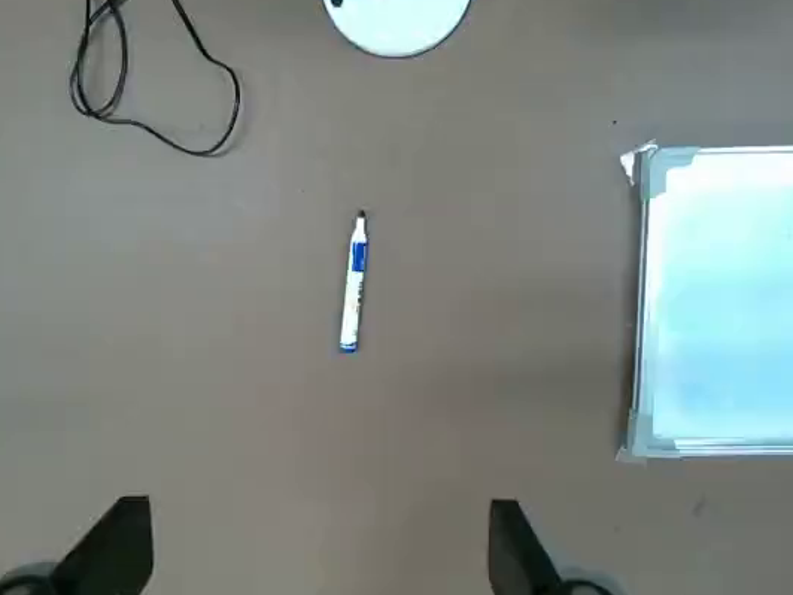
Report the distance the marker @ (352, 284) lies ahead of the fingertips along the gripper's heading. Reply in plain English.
Along the gripper's pointing direction, the marker @ (352, 284) lies ahead of the fingertips by 41.1 centimetres.
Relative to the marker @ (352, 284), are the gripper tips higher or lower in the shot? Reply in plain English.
In the shot, the gripper tips appear lower than the marker @ (352, 284).
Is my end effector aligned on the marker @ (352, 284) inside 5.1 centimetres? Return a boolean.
True
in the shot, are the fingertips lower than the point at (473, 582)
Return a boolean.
False.
